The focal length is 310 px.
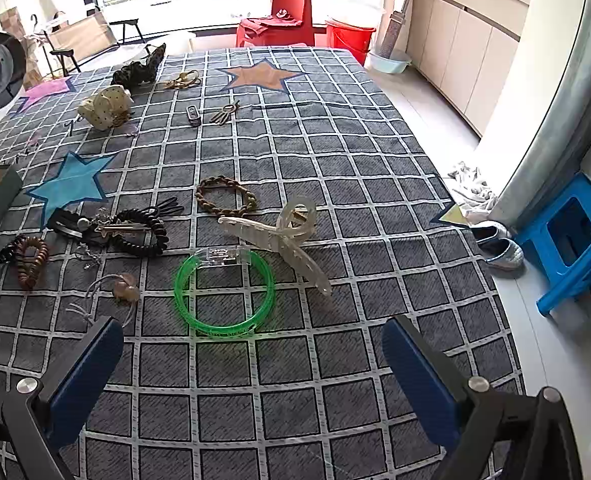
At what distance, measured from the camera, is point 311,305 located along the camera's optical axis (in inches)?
9.34

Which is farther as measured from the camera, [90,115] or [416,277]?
[90,115]

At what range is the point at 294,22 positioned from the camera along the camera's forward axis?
1447mm

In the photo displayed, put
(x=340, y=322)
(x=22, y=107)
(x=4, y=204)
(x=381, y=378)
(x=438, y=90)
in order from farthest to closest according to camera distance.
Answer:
(x=438, y=90) > (x=22, y=107) > (x=4, y=204) > (x=340, y=322) > (x=381, y=378)

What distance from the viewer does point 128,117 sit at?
1.229ft

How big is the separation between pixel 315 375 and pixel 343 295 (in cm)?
6.9

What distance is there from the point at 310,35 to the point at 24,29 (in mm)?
1861

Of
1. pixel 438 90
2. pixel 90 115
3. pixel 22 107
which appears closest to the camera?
pixel 90 115

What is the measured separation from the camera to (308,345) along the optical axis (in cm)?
21.7

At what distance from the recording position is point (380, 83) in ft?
5.590

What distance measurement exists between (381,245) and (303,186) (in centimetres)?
9.8

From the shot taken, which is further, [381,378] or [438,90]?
[438,90]

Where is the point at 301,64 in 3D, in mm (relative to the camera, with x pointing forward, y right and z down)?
(507, 20, -321)

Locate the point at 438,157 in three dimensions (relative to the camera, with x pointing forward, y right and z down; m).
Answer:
(1.309, 0.678, -0.375)

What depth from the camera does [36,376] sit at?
0.542 ft

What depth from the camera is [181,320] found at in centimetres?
21.9

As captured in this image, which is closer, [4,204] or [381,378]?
[381,378]

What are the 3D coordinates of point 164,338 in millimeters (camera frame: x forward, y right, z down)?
(208, -96, 74)

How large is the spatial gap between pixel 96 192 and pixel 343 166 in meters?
0.276

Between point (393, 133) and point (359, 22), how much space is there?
1694 millimetres

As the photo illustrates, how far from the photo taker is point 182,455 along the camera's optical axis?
159 mm

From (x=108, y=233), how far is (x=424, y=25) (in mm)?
2137

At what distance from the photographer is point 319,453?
0.171 m
